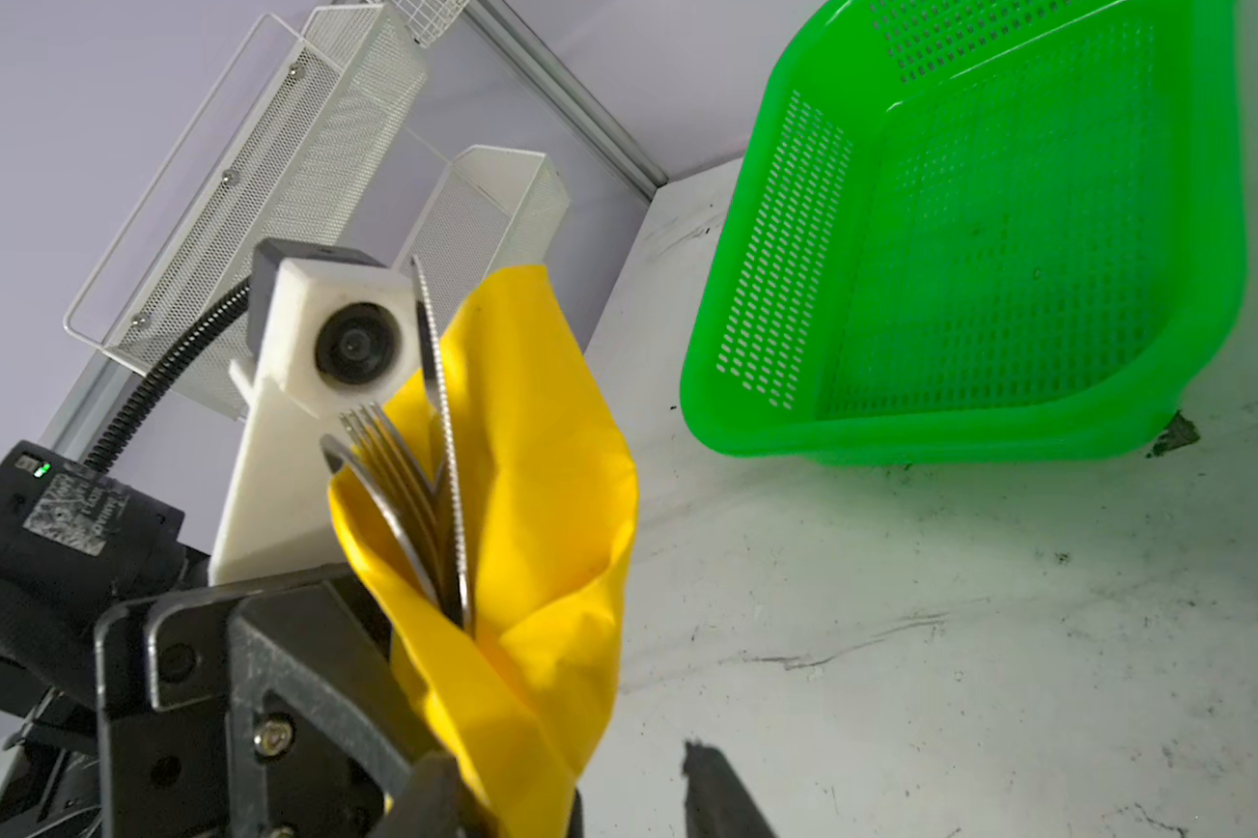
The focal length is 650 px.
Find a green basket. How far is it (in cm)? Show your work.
Pixel: (974, 294)
Endpoints: (744, 164), (1239, 149)
Apparent span = √((1239 − 744)² + (164 − 149)²) = 495 px
Physical span ≈ 28.3 cm
Depth = focal length × physical span / apparent span = 650 × 28.3 / 495 = 37.2 cm
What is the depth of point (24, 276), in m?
0.52
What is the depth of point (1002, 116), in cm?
45.3
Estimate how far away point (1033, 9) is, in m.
0.45
